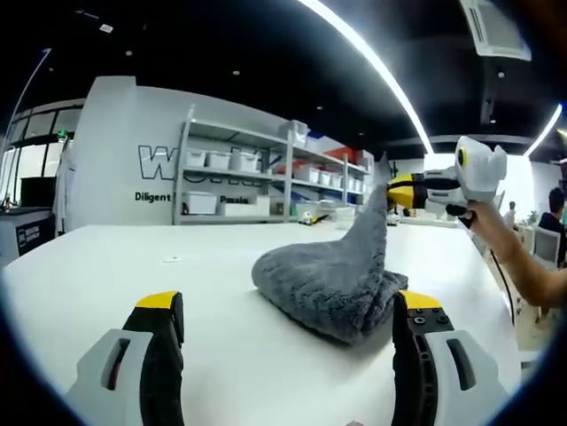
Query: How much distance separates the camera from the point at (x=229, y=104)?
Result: The point at (x=229, y=104) is at a depth of 2.700 meters.
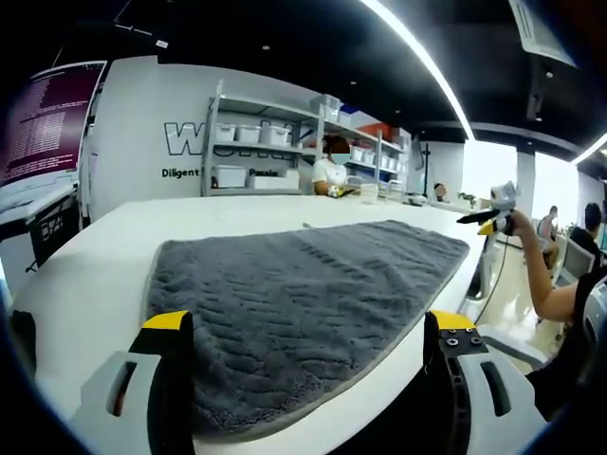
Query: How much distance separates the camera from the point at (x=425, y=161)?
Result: The point at (x=425, y=161) is at a depth of 2.052 meters.
